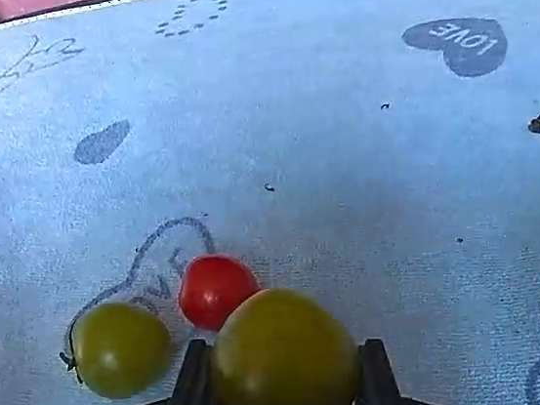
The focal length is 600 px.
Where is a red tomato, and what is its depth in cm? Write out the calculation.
Pixel: (219, 285)
Endpoints: (185, 316), (239, 261)
Apparent span = sqrt((239 - 185)**2 + (316 - 261)**2) = 77 px
Physical span ~ 2.8 cm
Depth = focal length * physical span / apparent span = 600 * 2.8 / 77 = 21.8 cm
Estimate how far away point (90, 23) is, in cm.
47.4
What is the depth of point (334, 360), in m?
0.110
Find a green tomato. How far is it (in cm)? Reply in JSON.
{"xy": [121, 343], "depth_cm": 19.4}
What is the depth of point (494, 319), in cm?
19.9
